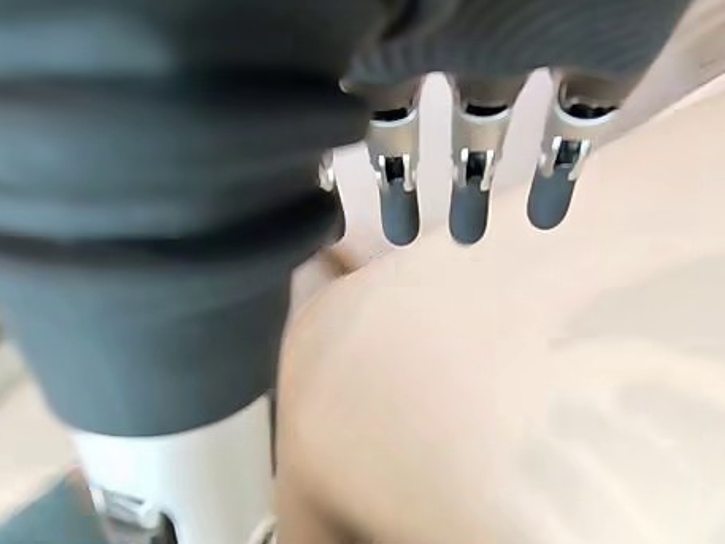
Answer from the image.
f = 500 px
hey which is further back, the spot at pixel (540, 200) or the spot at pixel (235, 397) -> the spot at pixel (540, 200)
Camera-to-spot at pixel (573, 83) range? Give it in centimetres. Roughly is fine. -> about 11 cm
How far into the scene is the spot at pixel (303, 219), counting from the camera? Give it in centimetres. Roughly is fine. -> about 7 cm
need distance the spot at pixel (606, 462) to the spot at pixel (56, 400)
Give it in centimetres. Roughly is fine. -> about 20 cm
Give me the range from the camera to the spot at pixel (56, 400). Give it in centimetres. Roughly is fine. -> about 7 cm
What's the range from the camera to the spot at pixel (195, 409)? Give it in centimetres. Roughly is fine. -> about 7 cm
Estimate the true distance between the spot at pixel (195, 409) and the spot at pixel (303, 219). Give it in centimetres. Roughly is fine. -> about 3 cm
